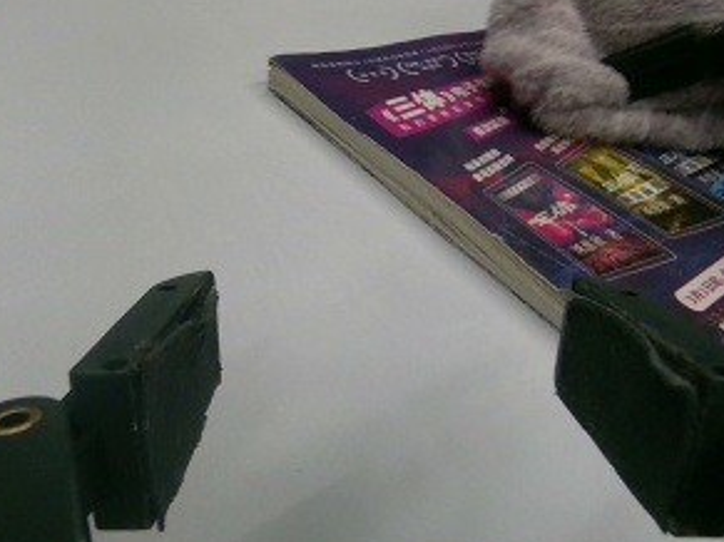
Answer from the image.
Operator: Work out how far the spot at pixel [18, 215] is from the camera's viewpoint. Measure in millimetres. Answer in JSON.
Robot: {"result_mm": 182}
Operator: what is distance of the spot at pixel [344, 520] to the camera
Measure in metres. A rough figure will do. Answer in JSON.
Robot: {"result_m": 0.12}
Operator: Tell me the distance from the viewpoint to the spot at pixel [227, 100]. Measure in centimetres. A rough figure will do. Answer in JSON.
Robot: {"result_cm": 26}
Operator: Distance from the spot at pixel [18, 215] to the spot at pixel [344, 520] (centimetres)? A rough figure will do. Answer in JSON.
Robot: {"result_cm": 15}
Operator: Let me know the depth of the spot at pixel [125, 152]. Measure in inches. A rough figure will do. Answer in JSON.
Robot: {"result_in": 8}
